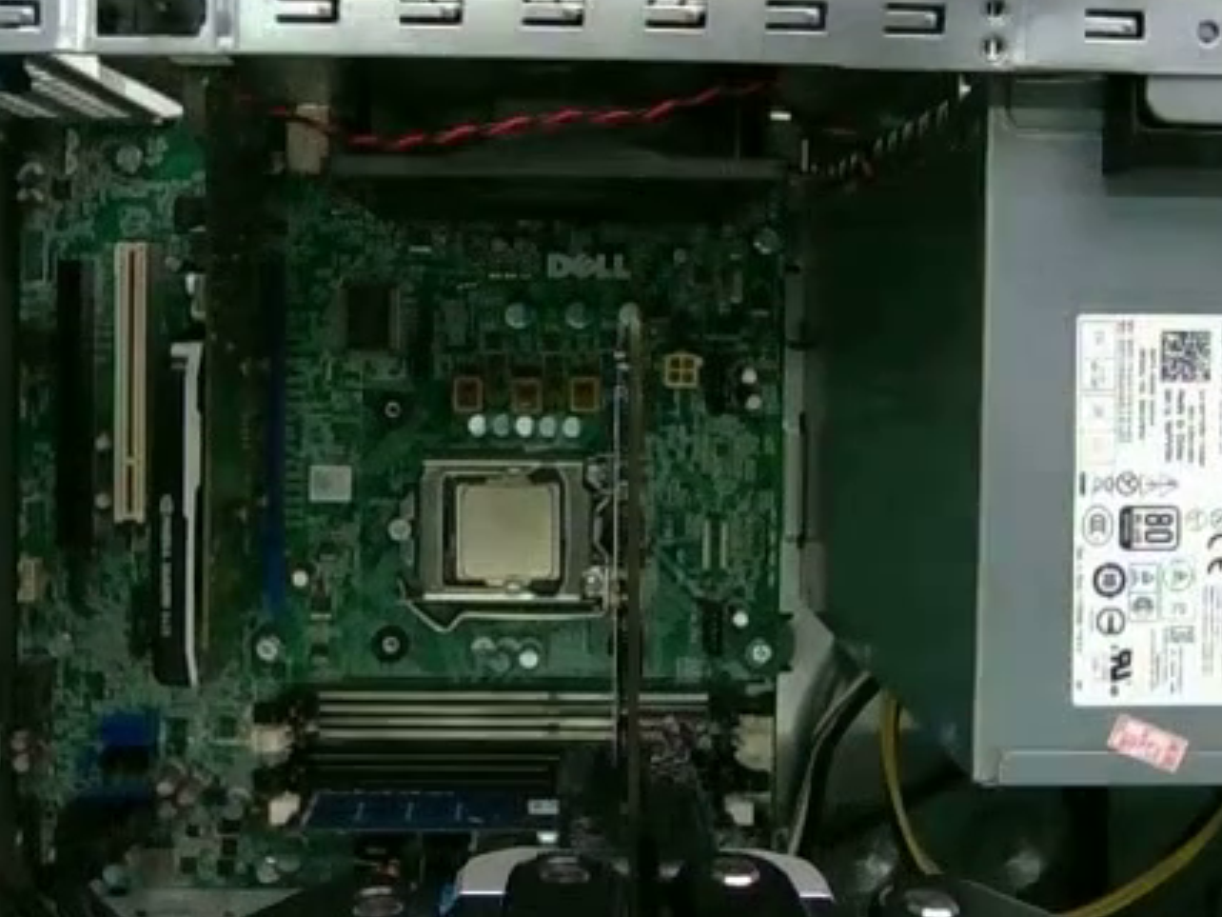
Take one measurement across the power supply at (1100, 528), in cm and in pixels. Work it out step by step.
True span ≈ 13.7 cm
Edge pixels: (1100, 92), (1100, 784)
Apparent span = 784 − 92 = 692 px
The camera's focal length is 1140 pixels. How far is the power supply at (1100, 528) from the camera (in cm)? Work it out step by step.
Distance = focal length × true span / apparent span = 1140 × 13.7 / 692 = 22.6 cm
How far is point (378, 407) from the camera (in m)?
0.363
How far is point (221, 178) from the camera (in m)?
0.295
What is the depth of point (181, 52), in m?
0.205
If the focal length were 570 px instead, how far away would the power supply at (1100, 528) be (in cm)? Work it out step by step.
Distance = focal length × true span / apparent span = 570 × 13.7 / 692 = 11.3 cm
